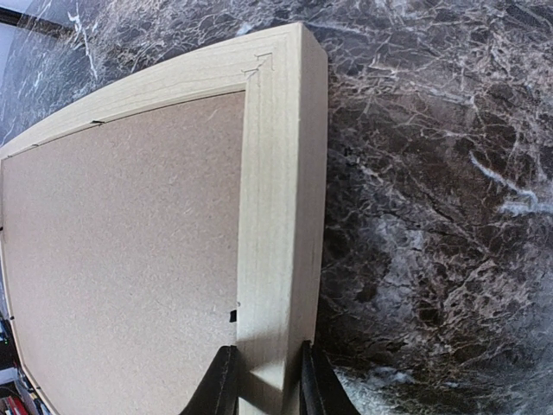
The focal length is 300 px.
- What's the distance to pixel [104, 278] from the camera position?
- roughly 14.1 centimetres
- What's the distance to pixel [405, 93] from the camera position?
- roughly 8.5 centimetres
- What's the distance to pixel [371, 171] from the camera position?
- roughly 9.2 centimetres
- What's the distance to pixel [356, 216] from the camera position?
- roughly 9.5 centimetres
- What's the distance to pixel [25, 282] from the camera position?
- roughly 22.8 centimetres
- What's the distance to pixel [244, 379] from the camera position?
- roughly 7.1 centimetres
